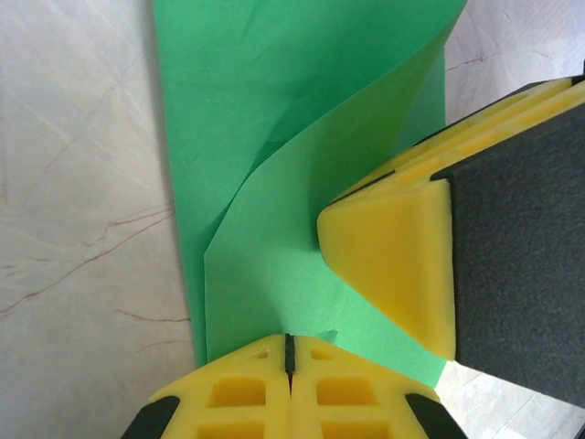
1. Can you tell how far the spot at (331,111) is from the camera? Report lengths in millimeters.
91 mm
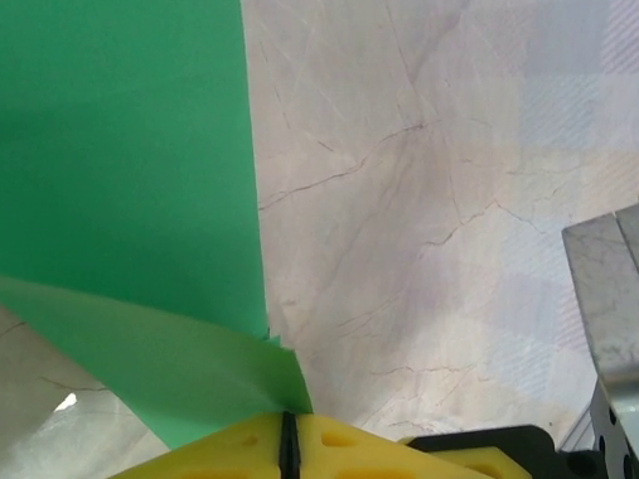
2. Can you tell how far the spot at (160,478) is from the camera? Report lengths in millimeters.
65 mm
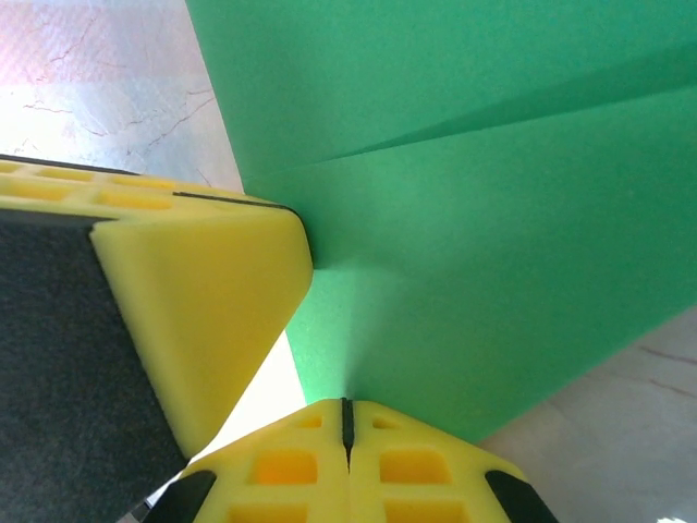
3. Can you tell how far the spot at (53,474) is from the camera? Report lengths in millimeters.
52 mm
